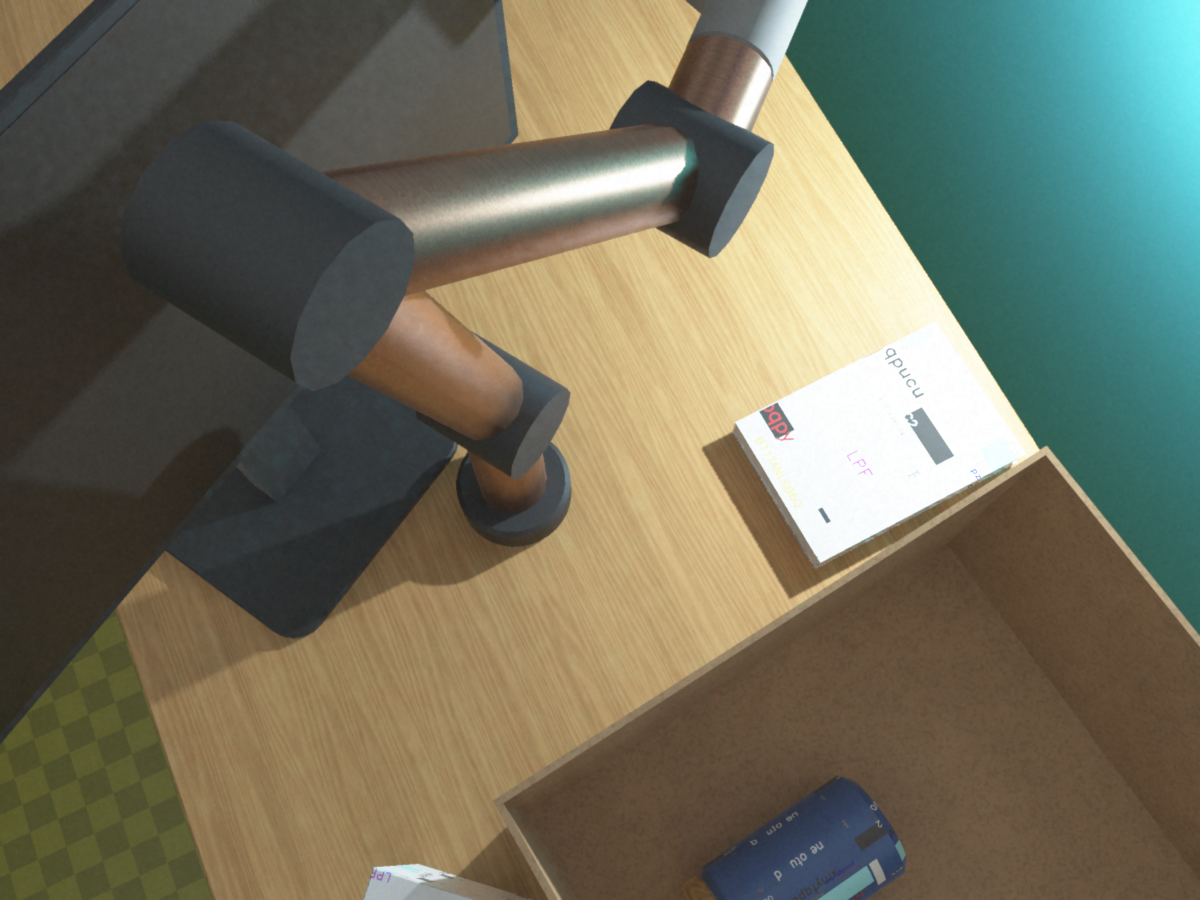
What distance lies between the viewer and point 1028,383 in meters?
1.40

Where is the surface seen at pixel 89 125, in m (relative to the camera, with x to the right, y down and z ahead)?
(-0.225, -0.143, 0.500)

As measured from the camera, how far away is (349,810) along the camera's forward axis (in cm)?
84.6

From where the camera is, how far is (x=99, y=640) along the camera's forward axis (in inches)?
63.61

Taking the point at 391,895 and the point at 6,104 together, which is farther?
the point at 391,895

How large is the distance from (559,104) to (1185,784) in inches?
29.78

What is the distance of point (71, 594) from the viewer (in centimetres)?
70.7

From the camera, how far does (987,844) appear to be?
2.733 ft

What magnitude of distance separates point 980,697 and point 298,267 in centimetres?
68.1

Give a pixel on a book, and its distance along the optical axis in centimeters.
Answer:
(876, 444), 91.6 centimeters

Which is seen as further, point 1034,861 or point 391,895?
point 1034,861

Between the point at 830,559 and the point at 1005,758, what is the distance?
0.20 meters

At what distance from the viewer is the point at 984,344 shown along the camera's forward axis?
1.47 meters

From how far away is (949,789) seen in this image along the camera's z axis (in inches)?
33.31

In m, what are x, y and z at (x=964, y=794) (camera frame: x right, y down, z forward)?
(0.272, 0.257, 0.845)

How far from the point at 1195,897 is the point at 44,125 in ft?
2.89

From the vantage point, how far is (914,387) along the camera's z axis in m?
0.93
